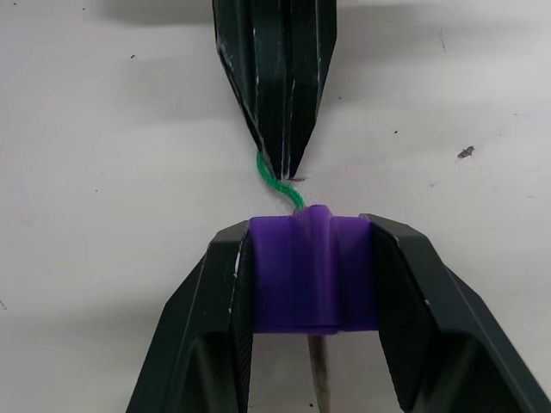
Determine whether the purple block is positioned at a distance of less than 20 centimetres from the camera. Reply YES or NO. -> YES.
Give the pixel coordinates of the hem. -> No hem in this image.
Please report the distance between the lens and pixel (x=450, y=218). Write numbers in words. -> Eleven centimetres.
